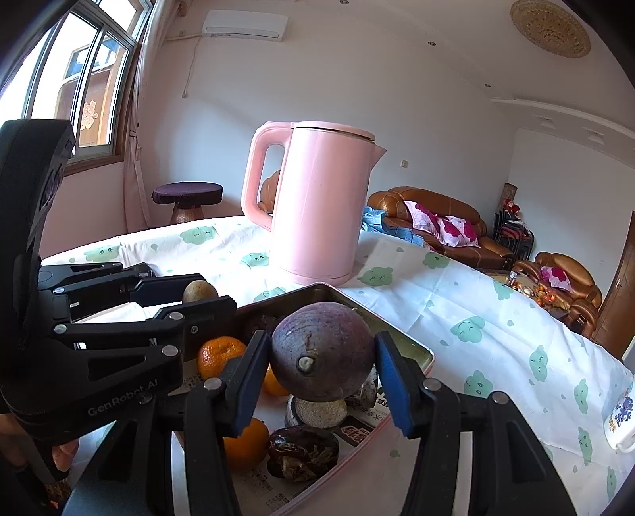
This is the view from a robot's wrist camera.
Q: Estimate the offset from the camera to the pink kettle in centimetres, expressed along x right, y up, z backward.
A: (1.2, 14.0, -28.4)
